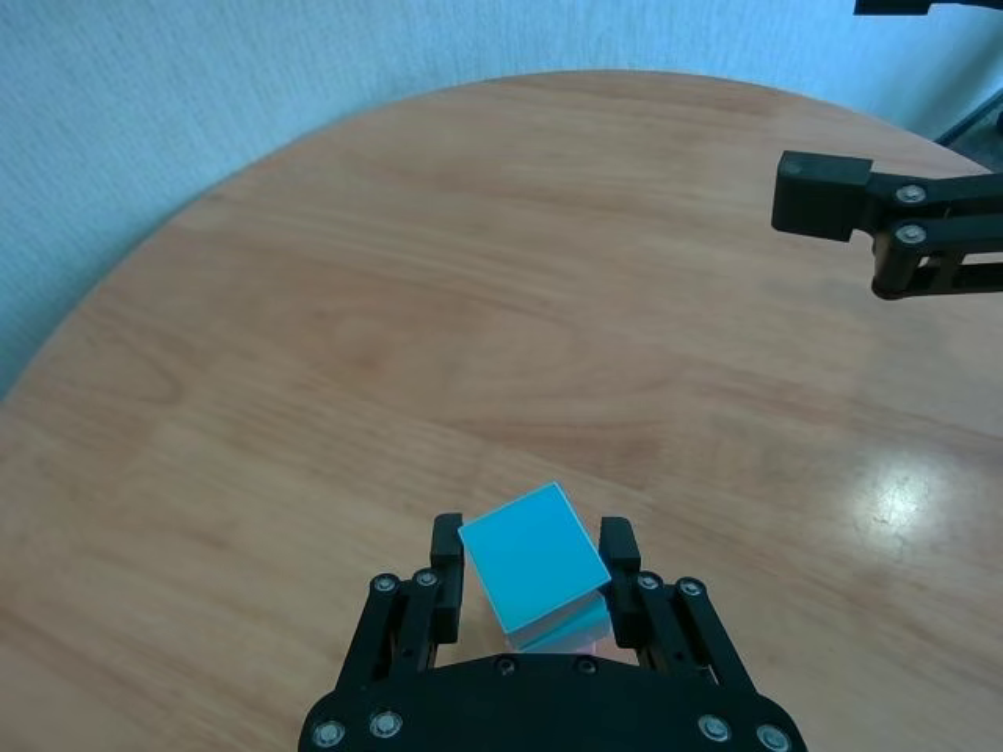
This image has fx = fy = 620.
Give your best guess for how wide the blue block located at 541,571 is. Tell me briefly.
Maybe 2.9 cm.
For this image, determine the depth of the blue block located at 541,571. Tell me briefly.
Maybe 15.1 cm.
